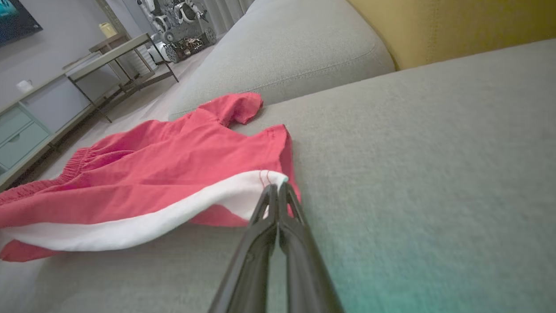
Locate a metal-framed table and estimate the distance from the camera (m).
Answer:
[116, 54], 1.780 m

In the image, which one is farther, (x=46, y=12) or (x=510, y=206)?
(x=46, y=12)

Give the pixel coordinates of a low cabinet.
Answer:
(17, 128)

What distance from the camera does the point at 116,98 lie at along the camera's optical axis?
2.398 m

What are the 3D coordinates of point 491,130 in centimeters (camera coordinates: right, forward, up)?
(15.0, 15.2, 1.9)

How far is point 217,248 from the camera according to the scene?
5.87 inches

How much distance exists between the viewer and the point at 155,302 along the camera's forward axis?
13.5cm

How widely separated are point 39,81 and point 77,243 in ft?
9.551

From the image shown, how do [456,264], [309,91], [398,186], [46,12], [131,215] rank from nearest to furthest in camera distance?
1. [456,264]
2. [398,186]
3. [131,215]
4. [309,91]
5. [46,12]

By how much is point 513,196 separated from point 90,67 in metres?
2.435

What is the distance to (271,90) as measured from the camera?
0.480 meters

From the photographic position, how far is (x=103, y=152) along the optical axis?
26.8 centimetres

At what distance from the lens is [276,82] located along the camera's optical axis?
476 mm

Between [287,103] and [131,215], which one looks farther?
[287,103]

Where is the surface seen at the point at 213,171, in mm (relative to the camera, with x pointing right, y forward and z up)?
(-55, 186, -13)

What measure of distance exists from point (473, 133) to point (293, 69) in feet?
1.220

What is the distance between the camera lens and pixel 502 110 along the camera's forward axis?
163 mm

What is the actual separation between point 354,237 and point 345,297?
33 millimetres

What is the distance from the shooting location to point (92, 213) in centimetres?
17.3
